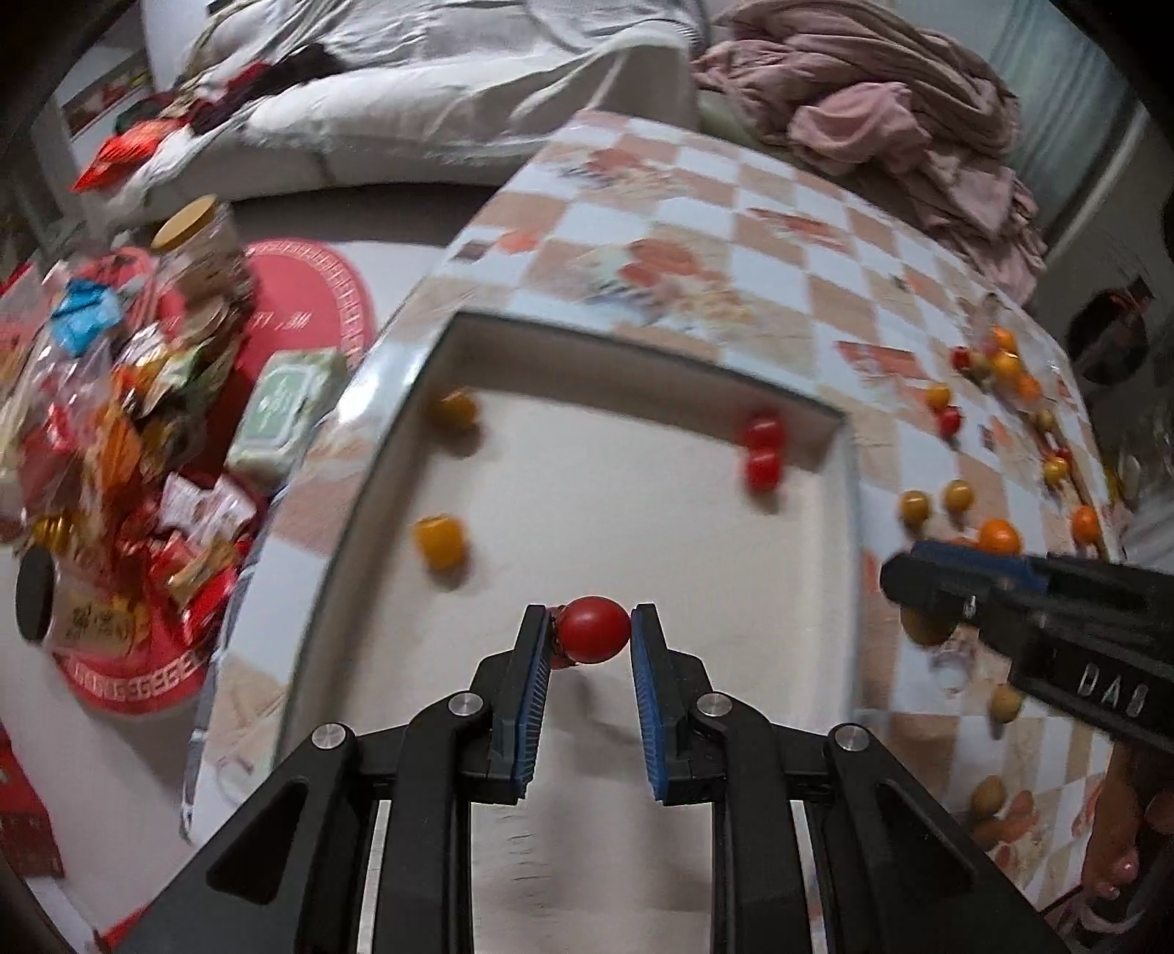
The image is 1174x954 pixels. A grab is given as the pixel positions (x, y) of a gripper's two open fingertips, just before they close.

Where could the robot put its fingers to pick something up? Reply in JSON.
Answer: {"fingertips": [[938, 473], [965, 529]]}

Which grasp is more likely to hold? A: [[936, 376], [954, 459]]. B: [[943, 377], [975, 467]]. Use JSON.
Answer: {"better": "A", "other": "misses"}

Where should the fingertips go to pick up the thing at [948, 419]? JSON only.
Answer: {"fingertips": [[927, 371], [958, 462]]}

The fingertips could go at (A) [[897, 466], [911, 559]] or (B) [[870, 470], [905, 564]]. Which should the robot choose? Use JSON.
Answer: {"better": "A", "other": "misses"}

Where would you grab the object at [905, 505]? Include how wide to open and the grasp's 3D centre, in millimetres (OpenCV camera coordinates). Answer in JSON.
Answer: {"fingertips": [[892, 480], [922, 542]], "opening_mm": 42, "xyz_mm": [189, 6, 223]}

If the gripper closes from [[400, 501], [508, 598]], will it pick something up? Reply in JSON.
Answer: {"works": false, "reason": "blocked"}

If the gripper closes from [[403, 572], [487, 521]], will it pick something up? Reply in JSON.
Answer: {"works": true}

